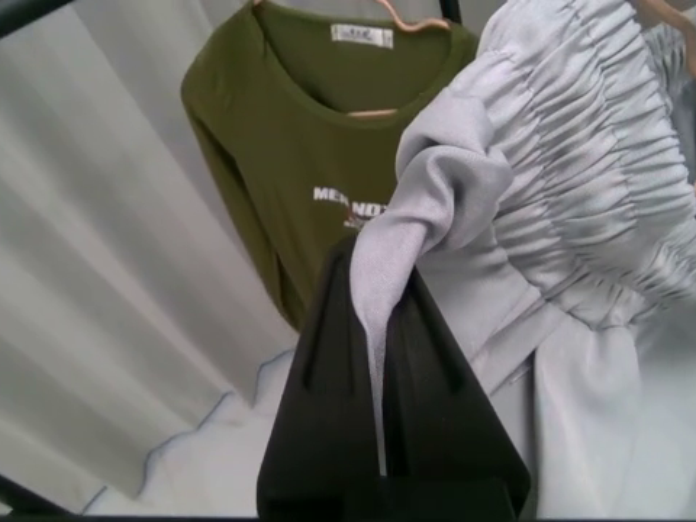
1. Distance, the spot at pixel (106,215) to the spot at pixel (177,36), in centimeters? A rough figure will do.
Somewhere around 41 cm.
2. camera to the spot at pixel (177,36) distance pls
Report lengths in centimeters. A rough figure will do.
94 cm.
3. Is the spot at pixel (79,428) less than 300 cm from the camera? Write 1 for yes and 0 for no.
1
